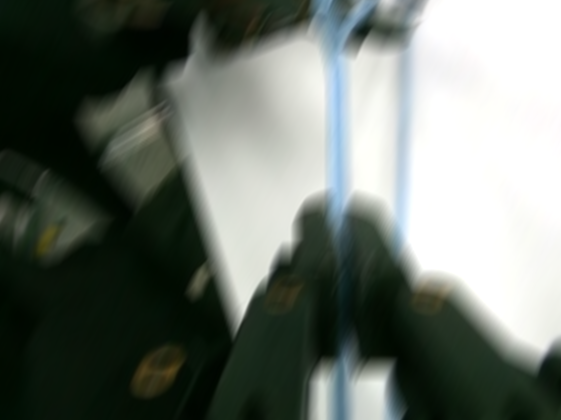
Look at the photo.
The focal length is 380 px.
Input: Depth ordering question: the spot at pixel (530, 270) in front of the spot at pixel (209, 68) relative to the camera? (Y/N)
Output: Y.
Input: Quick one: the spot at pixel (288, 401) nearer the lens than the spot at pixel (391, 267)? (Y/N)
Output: Y.
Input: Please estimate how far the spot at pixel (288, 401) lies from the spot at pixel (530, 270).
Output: 178 mm.
